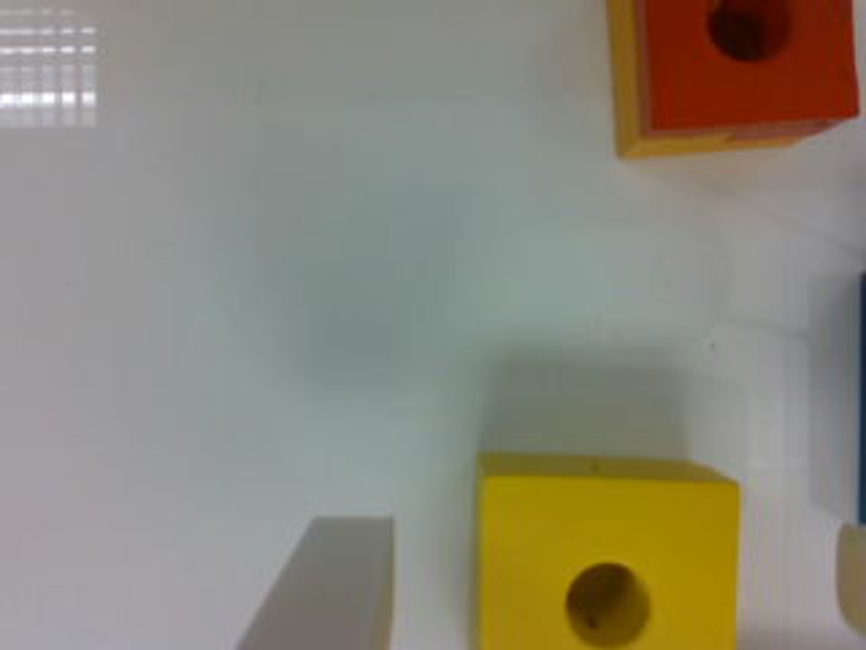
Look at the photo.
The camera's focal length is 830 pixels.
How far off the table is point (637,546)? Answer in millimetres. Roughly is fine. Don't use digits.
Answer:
twenty-nine millimetres
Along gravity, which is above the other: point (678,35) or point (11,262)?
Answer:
point (678,35)
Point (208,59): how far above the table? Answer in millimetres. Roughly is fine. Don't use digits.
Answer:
zero millimetres
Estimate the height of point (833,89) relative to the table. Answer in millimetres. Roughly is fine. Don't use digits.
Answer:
twenty-nine millimetres
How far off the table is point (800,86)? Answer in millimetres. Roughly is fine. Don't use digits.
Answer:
twenty-nine millimetres
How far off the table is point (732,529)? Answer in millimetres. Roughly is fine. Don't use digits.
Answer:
twenty-nine millimetres
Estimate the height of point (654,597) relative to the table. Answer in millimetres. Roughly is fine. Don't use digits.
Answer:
twenty-nine millimetres
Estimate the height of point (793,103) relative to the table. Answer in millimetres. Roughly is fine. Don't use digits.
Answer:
twenty-nine millimetres
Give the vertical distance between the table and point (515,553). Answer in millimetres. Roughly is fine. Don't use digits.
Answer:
twenty-nine millimetres
